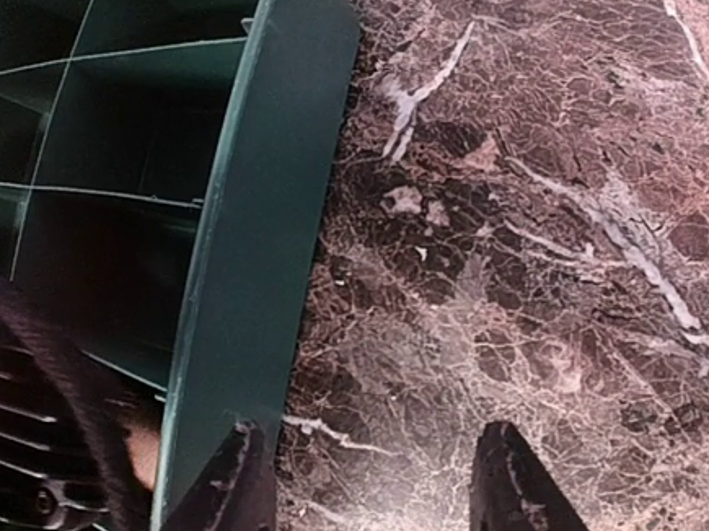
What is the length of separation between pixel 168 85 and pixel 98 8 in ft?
0.172

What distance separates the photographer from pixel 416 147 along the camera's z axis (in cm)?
22.0

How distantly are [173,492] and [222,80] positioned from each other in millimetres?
155

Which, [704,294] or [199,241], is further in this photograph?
[704,294]

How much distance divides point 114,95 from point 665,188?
0.782ft

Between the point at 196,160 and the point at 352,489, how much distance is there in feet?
0.535

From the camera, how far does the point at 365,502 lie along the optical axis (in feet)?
0.677

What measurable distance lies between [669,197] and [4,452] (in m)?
0.209

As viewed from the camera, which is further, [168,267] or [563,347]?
[168,267]

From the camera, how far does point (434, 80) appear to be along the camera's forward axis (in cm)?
22.1

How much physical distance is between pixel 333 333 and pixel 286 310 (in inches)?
0.99

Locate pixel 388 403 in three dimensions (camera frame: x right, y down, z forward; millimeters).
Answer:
(13, 53, 209)

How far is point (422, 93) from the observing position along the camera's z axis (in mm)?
222

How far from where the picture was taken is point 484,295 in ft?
0.660

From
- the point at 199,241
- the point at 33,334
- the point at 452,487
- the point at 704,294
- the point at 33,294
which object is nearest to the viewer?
the point at 33,334

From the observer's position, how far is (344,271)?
22.4 cm

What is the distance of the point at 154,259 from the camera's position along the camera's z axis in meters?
0.259

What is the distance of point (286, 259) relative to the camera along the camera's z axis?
20.1 cm

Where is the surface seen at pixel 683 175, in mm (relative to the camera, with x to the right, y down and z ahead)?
(120, -33, 178)

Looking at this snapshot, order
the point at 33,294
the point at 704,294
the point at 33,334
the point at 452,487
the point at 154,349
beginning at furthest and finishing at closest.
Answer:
the point at 154,349
the point at 33,294
the point at 452,487
the point at 704,294
the point at 33,334

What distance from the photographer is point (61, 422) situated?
0.085m

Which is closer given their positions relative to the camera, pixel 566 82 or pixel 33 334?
pixel 33 334

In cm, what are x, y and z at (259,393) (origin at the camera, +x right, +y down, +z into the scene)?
(-3.4, 4.6, 19.5)
